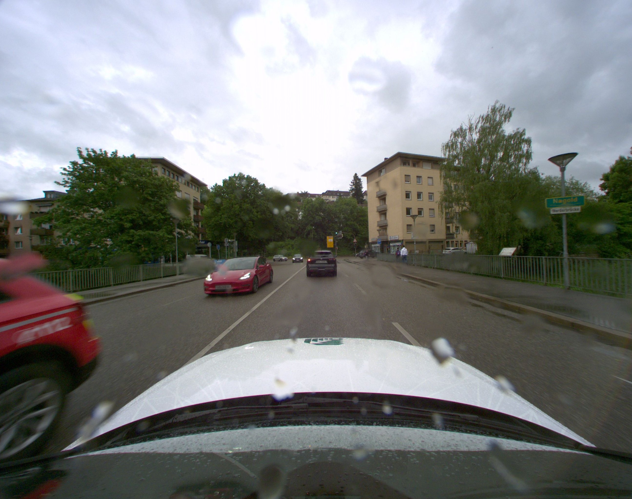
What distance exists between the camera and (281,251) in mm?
76581

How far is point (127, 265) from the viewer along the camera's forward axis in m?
2.58

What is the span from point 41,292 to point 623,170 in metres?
76.2

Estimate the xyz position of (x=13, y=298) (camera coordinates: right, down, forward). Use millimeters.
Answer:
(-2355, 379, 1817)

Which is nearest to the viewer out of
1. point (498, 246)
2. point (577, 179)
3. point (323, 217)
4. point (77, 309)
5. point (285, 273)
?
point (77, 309)

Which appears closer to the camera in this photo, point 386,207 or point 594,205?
point 594,205

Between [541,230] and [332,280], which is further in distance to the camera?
[541,230]

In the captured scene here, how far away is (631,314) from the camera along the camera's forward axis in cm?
466

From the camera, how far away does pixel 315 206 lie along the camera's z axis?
7555 centimetres

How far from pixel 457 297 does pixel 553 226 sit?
96.1 feet

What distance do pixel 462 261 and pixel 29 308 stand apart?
49.9ft

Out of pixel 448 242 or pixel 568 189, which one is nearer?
pixel 568 189

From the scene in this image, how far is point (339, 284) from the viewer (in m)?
10.4

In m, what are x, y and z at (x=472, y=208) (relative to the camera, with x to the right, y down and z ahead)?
(18.62, -4.73, 28.92)

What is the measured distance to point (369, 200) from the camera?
164 feet

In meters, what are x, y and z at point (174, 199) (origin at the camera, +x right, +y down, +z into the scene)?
(-18.18, -5.98, 29.50)

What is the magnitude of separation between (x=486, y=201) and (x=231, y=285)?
27.9m

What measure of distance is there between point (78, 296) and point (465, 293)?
29.6 feet

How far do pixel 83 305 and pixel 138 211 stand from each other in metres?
29.6

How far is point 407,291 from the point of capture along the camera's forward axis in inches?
331

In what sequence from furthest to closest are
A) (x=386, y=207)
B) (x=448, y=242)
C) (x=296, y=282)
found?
(x=448, y=242)
(x=386, y=207)
(x=296, y=282)

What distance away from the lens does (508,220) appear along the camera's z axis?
27476 mm

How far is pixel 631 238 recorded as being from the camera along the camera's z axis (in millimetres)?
36988
